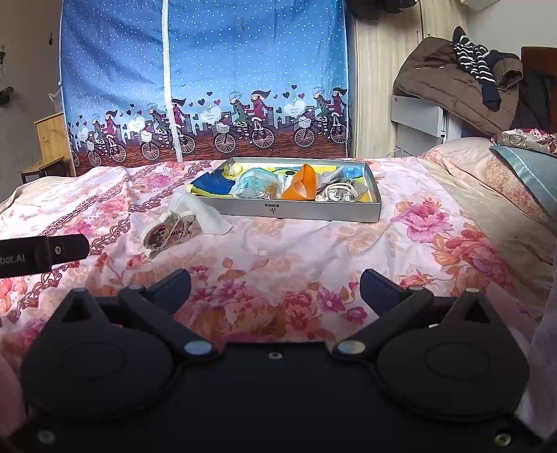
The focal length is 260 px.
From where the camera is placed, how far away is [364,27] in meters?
0.999

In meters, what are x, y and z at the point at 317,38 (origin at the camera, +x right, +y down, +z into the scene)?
(0.185, -0.837, 1.024)

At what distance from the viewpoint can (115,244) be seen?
0.393m

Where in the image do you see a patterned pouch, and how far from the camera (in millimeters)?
(172,231), 367 millimeters

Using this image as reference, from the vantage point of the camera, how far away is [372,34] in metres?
1.010

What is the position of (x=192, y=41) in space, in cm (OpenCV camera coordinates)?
(-37.9, -79.4, 95.5)

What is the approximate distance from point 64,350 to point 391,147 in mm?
1435

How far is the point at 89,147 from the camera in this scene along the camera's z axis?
3.756 feet

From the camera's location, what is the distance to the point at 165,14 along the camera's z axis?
880 millimetres

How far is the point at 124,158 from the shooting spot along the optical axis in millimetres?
1181

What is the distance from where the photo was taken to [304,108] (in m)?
1.171

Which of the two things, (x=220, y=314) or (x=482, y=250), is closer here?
(x=220, y=314)

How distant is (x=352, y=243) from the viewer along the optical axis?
15.75 inches

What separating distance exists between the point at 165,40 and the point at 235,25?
1.076 feet

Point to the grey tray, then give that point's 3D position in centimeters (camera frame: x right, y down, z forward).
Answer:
(313,210), at (6.2, -1.5, 46.1)

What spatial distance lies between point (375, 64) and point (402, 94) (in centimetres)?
21.9

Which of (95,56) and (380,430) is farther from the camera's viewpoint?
(95,56)

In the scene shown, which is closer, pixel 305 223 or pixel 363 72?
pixel 305 223

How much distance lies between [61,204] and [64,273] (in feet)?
1.426
